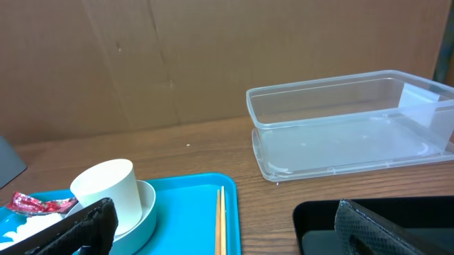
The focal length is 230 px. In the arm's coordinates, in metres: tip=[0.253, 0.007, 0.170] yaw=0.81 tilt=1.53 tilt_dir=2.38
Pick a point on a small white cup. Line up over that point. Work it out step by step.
Small white cup: at (115, 188)
Spot straight below the gripper: below the image
Gap right in the image ≈ -0.148 m
Gap up in the image ≈ 0.144 m
Image right, in the arm's axes = (cos(yaw), sin(yaw)) = (cos(0.81), sin(0.81)) = (0.689, 0.724)
Image up, in the arm's axes = (-sin(yaw), cos(yaw)) = (-0.724, 0.689)
Move = gap right × image right + gap up × image up = -0.148 × (0.689, 0.724) + 0.144 × (-0.724, 0.689) = (-0.206, -0.008) m
New position = tip + move = (0.253, 0.007) + (-0.206, -0.008) = (0.047, -0.001) m
Distance to move = √((-0.206)² + (-0.008)²) = 0.206 m
Lined up before moving (within 0.02 m)? 0.206 ≥ 0.02, so no
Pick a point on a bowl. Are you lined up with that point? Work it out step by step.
Bowl: at (130, 241)
Spot straight below the gripper: below the image
Gap right in the image ≈ -0.136 m
Gap up in the image ≈ 0.111 m
Image right, in the arm's axes = (cos(yaw), sin(yaw)) = (cos(0.81), sin(0.81)) = (0.689, 0.724)
Image up, in the arm's axes = (-sin(yaw), cos(yaw)) = (-0.724, 0.689)
Move = gap right × image right + gap up × image up = -0.136 × (0.689, 0.724) + 0.111 × (-0.724, 0.689) = (-0.174, -0.022) m
New position = tip + move = (0.253, 0.007) + (-0.174, -0.022) = (0.079, -0.015) m
Distance to move = √((-0.174)² + (-0.022)²) = 0.175 m
Lined up (within 0.02 m)? 0.175 ≥ 0.02, so no
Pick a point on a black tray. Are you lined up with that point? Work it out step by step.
Black tray: at (423, 214)
Spot straight below the gripper: below the image
Gap right in the image ≈ 0.199 m
Gap up in the image ≈ 0.115 m
Image right, in the arm's axes = (cos(yaw), sin(yaw)) = (cos(0.81), sin(0.81)) = (0.689, 0.724)
Image up, in the arm's axes = (-sin(yaw), cos(yaw)) = (-0.724, 0.689)
Move = gap right × image right + gap up × image up = 0.199 × (0.689, 0.724) + 0.115 × (-0.724, 0.689) = (0.054, 0.223) m
New position = tip + move = (0.253, 0.007) + (0.054, 0.223) = (0.307, 0.230) m
Distance to move = √(0.054² + 0.223²) = 0.229 m
Lined up (within 0.02 m)? 0.229 ≥ 0.02, so no
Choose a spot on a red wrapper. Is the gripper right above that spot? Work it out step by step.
Red wrapper: at (25, 205)
Spot straight below the gripper: below the image
Gap right in the image ≈ -0.349 m
Gap up in the image ≈ 0.201 m
Image right, in the arm's axes = (cos(yaw), sin(yaw)) = (cos(0.81), sin(0.81)) = (0.689, 0.724)
Image up, in the arm's axes = (-sin(yaw), cos(yaw)) = (-0.724, 0.689)
Move = gap right × image right + gap up × image up = -0.349 × (0.689, 0.724) + 0.201 × (-0.724, 0.689) = (-0.386, -0.114) m
New position = tip + move = (0.253, 0.007) + (-0.386, -0.114) = (-0.133, -0.107) m
Distance to move = √((-0.386)² + (-0.114)²) = 0.402 m
Lined up (within 0.02 m)? 0.402 ≥ 0.02, so no
